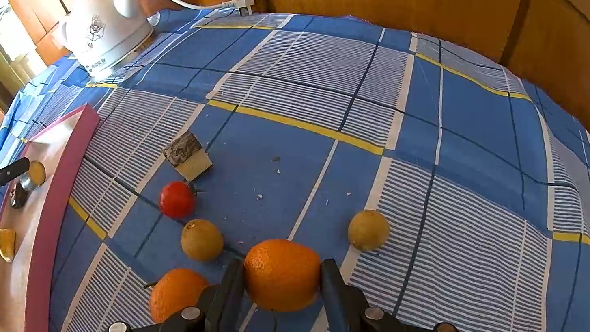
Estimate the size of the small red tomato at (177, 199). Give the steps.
Physical size ≈ 2.6 cm
Edge pixels: (174, 219), (181, 181)
Size in the image = √((181 − 174)² + (219 − 181)²) = 39 px
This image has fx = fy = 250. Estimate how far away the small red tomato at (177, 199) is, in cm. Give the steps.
Distance from the camera = focal length × physical size / size in the image = 250 × 2.6 / 39 = 16.7 cm
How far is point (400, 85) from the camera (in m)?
0.198
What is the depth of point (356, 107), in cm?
19.1
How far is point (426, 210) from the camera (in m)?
0.146
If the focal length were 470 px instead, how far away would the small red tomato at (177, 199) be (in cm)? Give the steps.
Distance from the camera = focal length × physical size / size in the image = 470 × 2.6 / 39 = 31.3 cm
